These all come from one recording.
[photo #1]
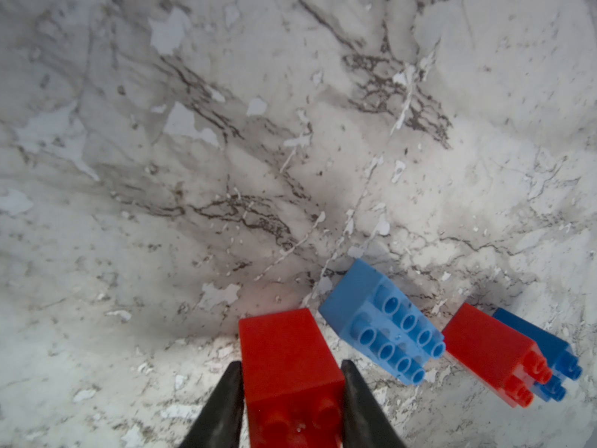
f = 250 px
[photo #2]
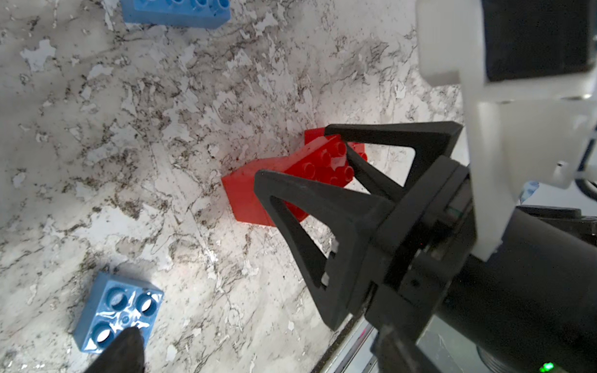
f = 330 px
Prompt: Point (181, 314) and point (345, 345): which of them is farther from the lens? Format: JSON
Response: {"estimate": "point (345, 345)"}

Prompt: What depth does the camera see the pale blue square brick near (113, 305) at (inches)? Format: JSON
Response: {"estimate_in": 6.3}

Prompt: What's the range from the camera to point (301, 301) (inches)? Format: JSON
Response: {"estimate_in": 11.2}

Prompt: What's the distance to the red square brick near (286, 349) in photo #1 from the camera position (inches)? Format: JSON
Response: {"estimate_in": 3.5}

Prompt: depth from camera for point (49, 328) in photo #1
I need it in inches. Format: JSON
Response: {"estimate_in": 3.2}

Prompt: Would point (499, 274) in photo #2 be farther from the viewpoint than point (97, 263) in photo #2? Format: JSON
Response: {"estimate": false}

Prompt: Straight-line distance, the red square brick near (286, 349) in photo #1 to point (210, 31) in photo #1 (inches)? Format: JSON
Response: {"estimate_in": 4.0}

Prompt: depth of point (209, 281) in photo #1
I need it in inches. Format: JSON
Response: {"estimate_in": 3.9}

